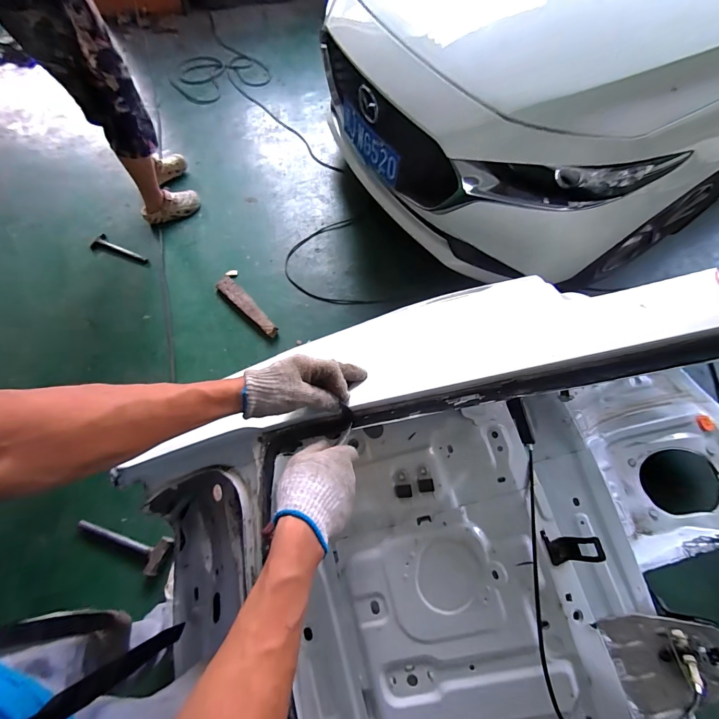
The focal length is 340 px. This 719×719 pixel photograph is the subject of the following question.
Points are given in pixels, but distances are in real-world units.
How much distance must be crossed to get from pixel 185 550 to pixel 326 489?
0.67 metres

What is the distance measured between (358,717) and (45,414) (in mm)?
541

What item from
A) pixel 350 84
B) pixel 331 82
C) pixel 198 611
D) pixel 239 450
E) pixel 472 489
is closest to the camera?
pixel 472 489

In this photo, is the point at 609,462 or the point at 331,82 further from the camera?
the point at 331,82

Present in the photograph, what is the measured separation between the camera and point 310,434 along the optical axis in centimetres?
49.4

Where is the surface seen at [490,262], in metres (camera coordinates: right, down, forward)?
(0.518, -0.382, 1.331)

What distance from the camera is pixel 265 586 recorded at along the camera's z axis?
296 millimetres

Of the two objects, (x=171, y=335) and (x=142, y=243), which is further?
(x=142, y=243)

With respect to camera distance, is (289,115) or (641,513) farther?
(289,115)

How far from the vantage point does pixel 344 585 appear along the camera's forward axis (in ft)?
1.57

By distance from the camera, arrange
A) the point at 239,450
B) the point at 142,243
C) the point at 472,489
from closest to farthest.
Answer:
1. the point at 472,489
2. the point at 239,450
3. the point at 142,243

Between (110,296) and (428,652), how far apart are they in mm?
1854

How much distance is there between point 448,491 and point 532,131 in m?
1.06

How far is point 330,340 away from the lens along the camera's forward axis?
2.465ft

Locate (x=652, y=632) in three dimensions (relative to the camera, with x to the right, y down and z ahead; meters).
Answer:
(0.437, 0.406, 0.503)

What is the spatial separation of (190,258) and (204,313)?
36.1 centimetres

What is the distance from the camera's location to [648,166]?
3.239 feet

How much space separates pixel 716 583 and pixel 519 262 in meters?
1.40

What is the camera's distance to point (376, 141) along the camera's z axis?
136.0 cm

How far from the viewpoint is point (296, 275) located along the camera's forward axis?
64.83 inches

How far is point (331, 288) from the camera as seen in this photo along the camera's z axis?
1626mm

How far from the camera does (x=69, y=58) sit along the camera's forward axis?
1150 millimetres

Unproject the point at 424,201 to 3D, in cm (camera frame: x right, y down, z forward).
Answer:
(25.8, -62.8, 134.1)
